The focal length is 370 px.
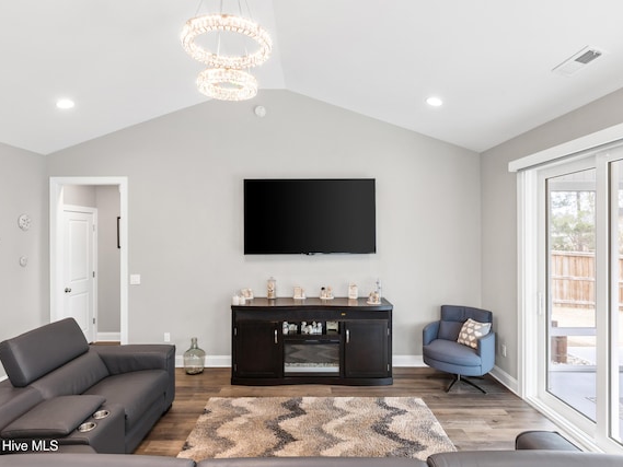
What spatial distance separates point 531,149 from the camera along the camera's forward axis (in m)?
3.49

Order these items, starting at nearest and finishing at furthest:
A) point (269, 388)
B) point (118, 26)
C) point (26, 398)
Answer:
point (26, 398) < point (118, 26) < point (269, 388)

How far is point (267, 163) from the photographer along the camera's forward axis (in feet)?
14.8

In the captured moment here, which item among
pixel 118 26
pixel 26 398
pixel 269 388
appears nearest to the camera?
pixel 26 398

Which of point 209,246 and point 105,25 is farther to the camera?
point 209,246

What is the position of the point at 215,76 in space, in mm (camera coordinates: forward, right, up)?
(2440, -639, 1045)

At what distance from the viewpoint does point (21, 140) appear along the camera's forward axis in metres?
3.96

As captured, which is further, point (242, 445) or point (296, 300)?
point (296, 300)

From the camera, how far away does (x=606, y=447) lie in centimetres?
269

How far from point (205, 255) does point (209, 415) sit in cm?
186

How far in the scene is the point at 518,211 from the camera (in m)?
3.72

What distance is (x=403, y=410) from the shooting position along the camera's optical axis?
3354 mm

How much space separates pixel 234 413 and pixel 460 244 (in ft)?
10.4

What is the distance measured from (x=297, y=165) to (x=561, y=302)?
3.05m

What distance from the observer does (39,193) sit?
4.38 metres

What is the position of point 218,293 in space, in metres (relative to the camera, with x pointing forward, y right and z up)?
(4.48, -1.13, -0.73)

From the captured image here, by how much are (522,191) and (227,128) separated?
3347 mm

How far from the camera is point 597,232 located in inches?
109

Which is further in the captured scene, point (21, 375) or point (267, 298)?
point (267, 298)

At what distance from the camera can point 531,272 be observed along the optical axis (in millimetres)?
3653

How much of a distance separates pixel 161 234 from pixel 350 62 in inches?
115

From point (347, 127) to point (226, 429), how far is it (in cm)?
346

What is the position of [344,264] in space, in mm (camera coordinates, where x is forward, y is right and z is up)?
(4503, 399, -373)
